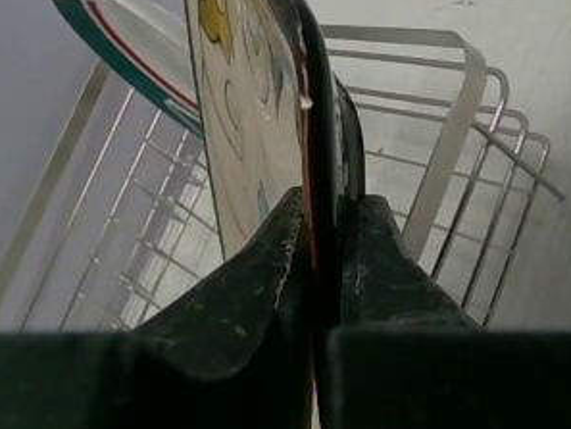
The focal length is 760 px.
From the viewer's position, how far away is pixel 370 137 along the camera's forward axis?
1.650ft

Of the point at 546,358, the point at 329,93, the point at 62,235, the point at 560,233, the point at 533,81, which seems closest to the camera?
the point at 546,358

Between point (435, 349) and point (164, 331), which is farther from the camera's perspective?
point (164, 331)

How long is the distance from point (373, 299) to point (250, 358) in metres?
0.026

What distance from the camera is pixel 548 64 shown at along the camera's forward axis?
0.403m

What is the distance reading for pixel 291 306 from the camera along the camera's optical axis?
0.091 m

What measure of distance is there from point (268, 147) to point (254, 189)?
0.030 metres

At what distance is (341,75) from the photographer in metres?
0.554

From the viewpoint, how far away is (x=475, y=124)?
301mm

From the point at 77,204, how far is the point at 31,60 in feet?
0.400

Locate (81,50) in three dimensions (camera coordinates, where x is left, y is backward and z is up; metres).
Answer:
(0.161, -0.610, 0.131)

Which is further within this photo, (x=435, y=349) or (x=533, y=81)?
(x=533, y=81)

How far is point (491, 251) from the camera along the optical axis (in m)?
0.396

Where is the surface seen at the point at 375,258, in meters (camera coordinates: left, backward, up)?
(-0.013, -0.106, -0.006)

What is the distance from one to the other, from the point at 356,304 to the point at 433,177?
207 millimetres

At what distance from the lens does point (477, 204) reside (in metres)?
0.412

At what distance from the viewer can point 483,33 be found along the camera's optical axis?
0.450 metres

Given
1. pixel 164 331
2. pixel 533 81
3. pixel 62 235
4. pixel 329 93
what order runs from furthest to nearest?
pixel 62 235
pixel 533 81
pixel 329 93
pixel 164 331

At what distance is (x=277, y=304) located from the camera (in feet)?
0.298

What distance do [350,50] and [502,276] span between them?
0.779ft

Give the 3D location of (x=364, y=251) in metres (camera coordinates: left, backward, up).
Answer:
(-0.011, -0.109, -0.005)

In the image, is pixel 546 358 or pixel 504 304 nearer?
pixel 546 358

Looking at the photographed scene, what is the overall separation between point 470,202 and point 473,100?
0.131m
